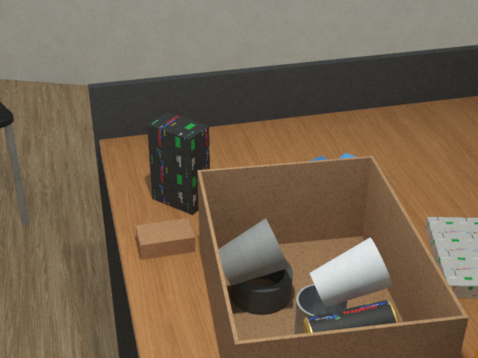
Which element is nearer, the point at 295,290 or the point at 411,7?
the point at 295,290

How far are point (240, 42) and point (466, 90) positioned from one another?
192.7 cm

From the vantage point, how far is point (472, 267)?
128.2 centimetres

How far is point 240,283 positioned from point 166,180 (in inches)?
12.54

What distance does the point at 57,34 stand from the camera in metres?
3.773

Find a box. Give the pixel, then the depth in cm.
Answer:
[165,238], 133.7 cm

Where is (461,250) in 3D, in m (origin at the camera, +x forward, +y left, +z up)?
(1.320, -0.381, -0.122)

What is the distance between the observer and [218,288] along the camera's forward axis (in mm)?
1081

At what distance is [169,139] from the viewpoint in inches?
54.65

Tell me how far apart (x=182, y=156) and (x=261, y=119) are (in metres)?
0.411

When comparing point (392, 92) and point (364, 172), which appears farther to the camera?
point (392, 92)

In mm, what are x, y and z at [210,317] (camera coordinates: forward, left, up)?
(1218, 46, -219)

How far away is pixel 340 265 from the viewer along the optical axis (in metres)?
1.092

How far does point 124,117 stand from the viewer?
5.482 feet

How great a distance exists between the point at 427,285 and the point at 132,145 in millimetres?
793

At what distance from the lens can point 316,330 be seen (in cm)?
101.7

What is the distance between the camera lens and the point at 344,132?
1718mm

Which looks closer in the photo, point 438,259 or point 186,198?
point 438,259
